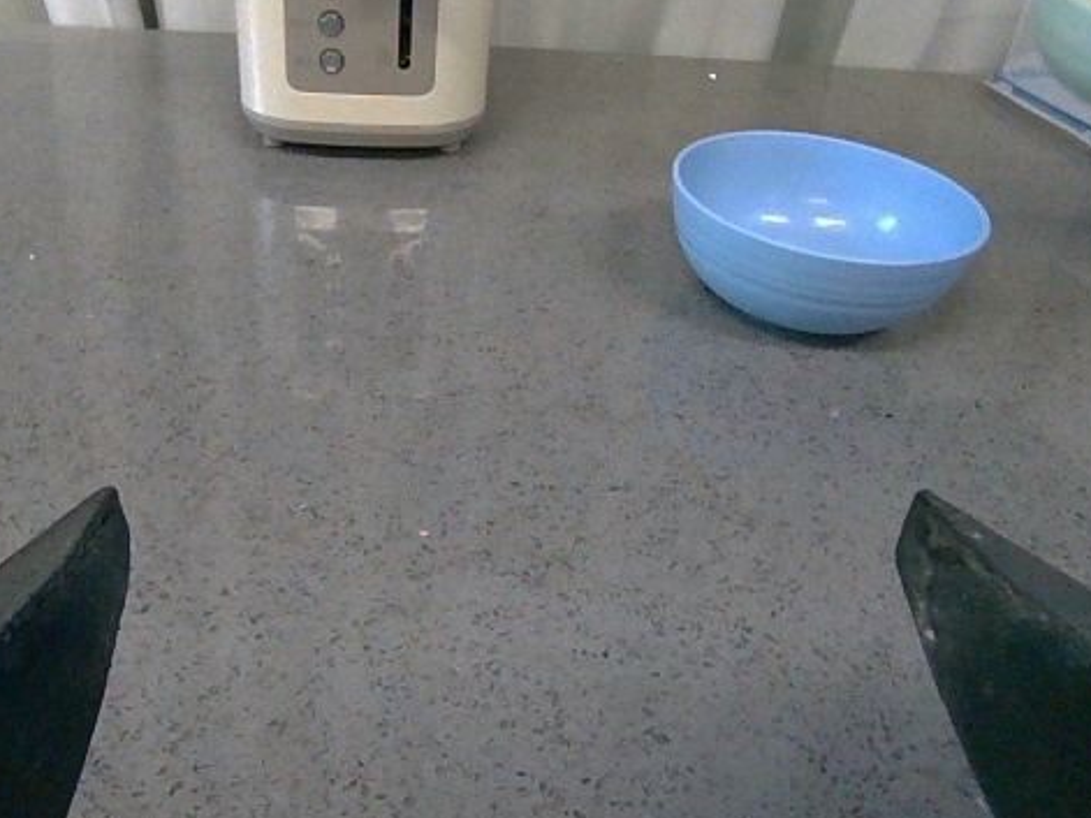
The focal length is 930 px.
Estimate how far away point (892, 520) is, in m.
0.310
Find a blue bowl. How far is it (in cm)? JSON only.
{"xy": [832, 225], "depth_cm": 45.4}
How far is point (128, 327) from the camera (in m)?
0.396
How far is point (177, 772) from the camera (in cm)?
22.4
